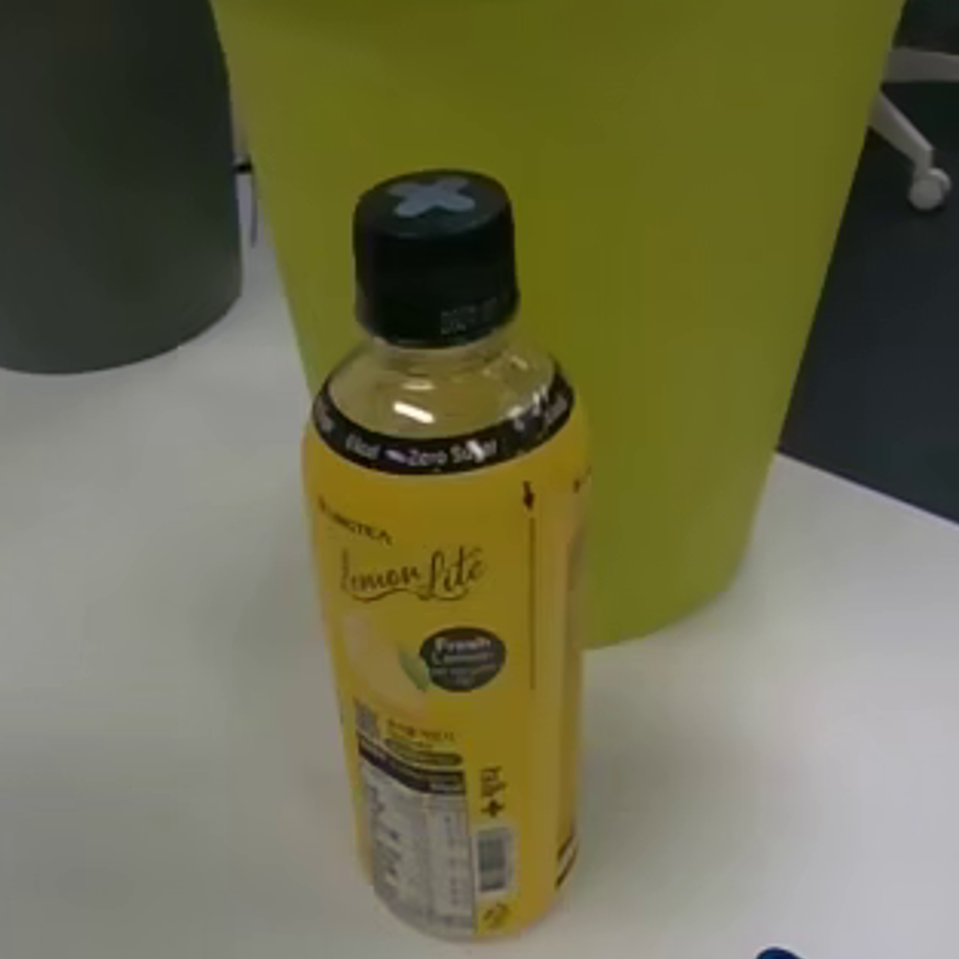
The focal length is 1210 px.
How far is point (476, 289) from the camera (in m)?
0.223
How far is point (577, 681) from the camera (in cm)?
29.4
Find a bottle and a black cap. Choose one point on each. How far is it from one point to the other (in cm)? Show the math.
Bottle: at (445, 494), depth ≈ 23.6 cm
Black cap: at (418, 255), depth ≈ 21.9 cm
Offset in the image plane ≈ 4.2 cm
Depth offset = 23.6 − 21.9 = 1.7 cm
Distance = √(offset in the image plane² + depth offset²) = √(4.2² + 1.7²) = 4.5 cm
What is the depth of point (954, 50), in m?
2.525
